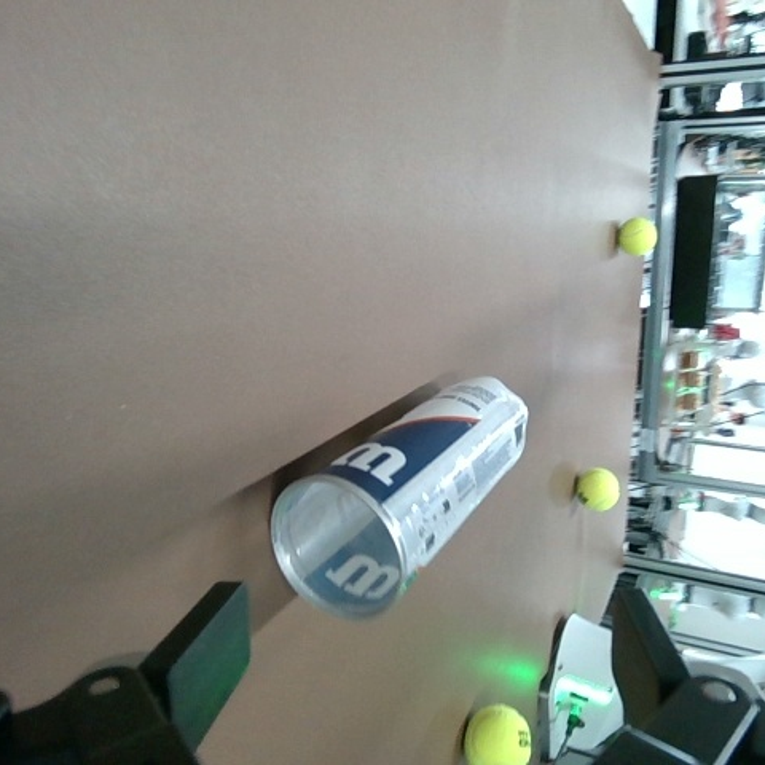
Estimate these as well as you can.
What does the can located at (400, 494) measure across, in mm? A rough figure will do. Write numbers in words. Sixty-nine millimetres
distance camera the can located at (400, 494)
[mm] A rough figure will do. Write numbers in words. Three hundred one millimetres
